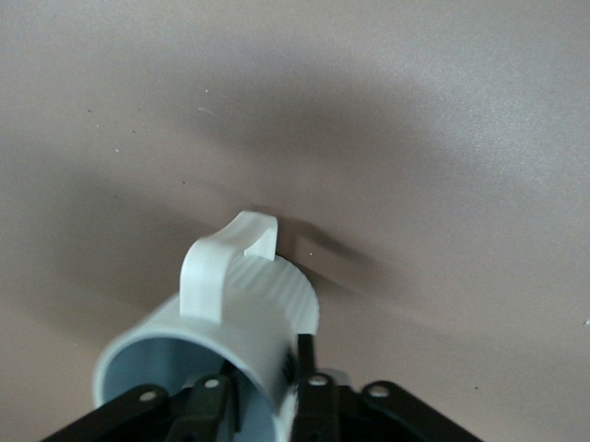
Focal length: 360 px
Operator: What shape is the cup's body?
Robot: It is roughly cylindrical, with an open round rim.
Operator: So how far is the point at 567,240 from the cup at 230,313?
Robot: around 6.6 inches
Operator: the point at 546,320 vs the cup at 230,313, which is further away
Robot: the point at 546,320
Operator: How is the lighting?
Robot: It is fairly dim, with soft shadows and a faint sheen on the surface.
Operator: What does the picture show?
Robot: A pale cup with a handle lies on its side on a plain greyish-brown surface, with black gripper fingers at its rim.
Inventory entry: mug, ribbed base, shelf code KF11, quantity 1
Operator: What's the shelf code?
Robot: KF11
